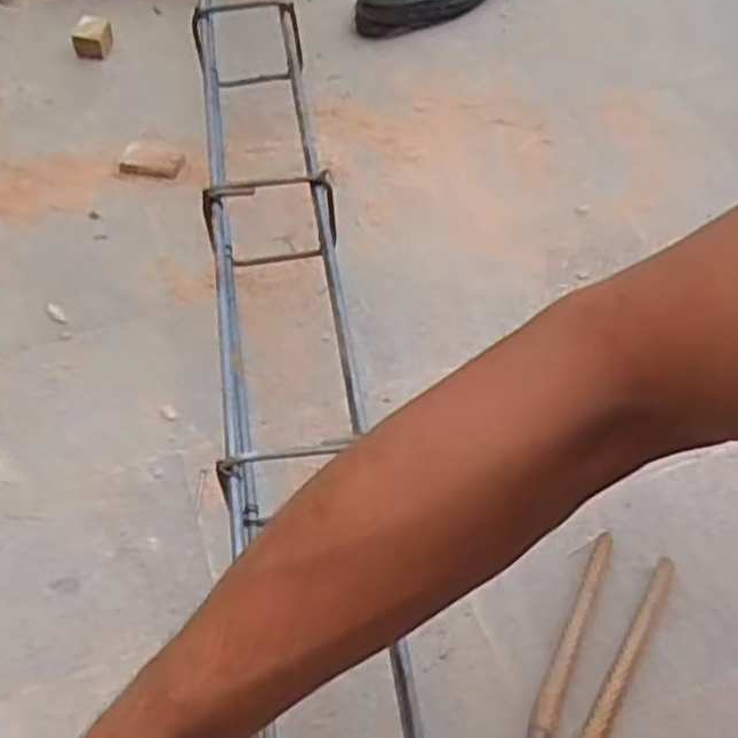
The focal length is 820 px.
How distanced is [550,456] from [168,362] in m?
0.487

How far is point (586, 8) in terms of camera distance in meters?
1.023

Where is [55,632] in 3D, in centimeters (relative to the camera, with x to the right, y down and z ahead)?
(-21.1, 17.9, 55.3)

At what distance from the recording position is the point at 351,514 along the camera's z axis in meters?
0.287

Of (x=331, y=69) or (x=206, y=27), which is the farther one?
(x=331, y=69)

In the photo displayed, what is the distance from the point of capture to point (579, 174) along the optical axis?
2.754ft

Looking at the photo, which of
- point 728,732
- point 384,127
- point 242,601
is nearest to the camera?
point 242,601

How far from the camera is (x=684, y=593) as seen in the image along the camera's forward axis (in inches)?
21.81

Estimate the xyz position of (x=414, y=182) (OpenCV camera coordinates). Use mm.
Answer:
(47, -188, 845)

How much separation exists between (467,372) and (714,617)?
368mm

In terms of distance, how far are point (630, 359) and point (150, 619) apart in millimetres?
418

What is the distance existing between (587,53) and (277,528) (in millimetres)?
824

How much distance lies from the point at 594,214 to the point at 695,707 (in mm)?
481

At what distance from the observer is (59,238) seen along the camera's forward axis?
80.6cm

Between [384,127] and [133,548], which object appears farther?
[384,127]

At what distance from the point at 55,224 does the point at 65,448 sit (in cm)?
26.8

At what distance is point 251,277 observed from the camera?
0.754 meters

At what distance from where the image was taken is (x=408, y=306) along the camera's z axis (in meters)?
0.730

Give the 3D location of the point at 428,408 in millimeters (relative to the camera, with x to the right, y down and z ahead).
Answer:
(21, 14, 282)

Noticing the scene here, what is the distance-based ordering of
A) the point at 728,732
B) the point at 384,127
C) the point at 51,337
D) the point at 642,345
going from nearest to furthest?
1. the point at 642,345
2. the point at 728,732
3. the point at 51,337
4. the point at 384,127

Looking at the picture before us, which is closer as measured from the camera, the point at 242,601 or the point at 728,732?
the point at 242,601

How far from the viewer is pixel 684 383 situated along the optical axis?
0.834ft

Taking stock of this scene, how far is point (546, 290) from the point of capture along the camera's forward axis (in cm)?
73.9
